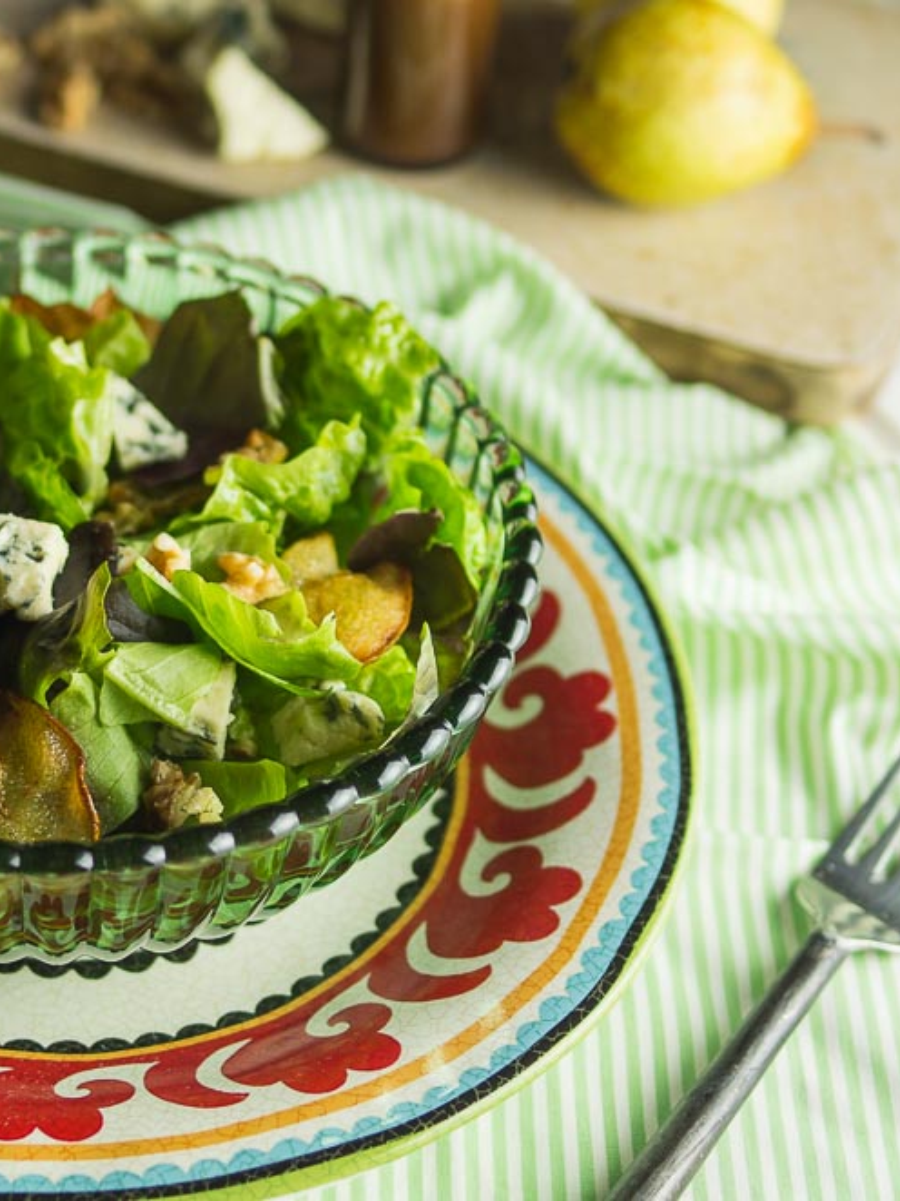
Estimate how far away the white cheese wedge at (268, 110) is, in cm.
109.3
